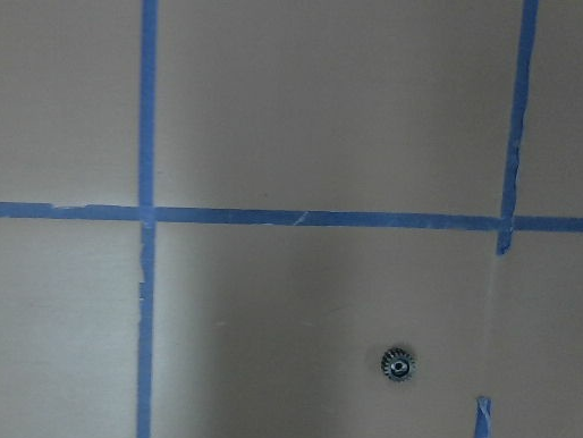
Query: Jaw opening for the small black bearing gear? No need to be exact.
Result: Around 1 inch across.
